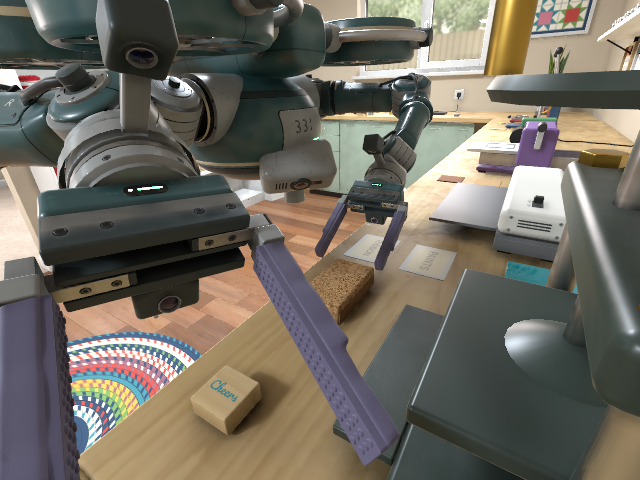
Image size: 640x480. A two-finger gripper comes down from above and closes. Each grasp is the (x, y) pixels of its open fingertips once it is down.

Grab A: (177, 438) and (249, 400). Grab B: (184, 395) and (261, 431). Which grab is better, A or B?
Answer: B

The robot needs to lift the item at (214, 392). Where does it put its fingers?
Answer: [[198, 384], [260, 433]]

